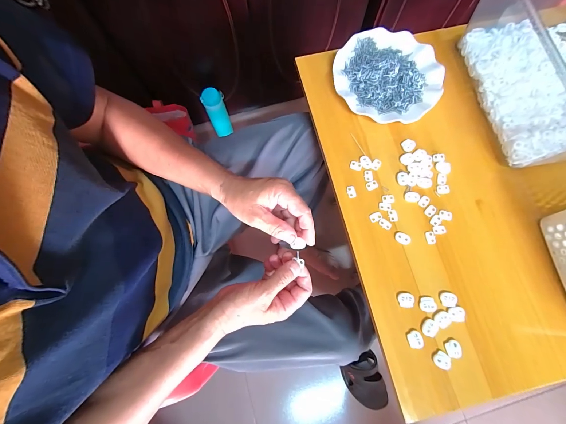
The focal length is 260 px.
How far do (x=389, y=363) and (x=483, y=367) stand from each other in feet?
0.415

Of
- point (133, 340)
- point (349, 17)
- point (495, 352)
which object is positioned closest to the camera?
point (133, 340)

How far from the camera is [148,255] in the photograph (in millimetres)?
331

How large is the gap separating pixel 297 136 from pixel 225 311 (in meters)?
0.335

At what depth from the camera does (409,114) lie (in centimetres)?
42.9

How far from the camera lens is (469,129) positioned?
1.459 feet

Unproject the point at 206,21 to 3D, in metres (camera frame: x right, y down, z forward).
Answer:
(-0.187, -0.464, 0.628)

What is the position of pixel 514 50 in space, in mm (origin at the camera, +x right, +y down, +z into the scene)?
(390, -274, 436)

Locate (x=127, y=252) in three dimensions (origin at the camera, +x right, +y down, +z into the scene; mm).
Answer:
(-184, 48, 306)

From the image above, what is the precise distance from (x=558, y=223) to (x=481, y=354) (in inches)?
8.35

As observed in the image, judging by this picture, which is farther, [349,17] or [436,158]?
[349,17]

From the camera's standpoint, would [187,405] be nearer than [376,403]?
No

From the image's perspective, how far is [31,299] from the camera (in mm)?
203

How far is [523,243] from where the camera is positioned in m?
0.391

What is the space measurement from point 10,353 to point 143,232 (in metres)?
0.173

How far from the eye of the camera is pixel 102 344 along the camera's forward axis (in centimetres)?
27.2

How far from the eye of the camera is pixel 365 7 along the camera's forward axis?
2.319 ft

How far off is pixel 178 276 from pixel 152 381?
14.2cm

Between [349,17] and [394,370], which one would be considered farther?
[349,17]

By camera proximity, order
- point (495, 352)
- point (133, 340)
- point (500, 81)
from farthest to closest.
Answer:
point (500, 81) > point (495, 352) > point (133, 340)

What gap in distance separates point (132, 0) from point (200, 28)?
0.148m

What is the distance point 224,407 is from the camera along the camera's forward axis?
0.864 meters

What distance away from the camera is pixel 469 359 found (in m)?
0.349
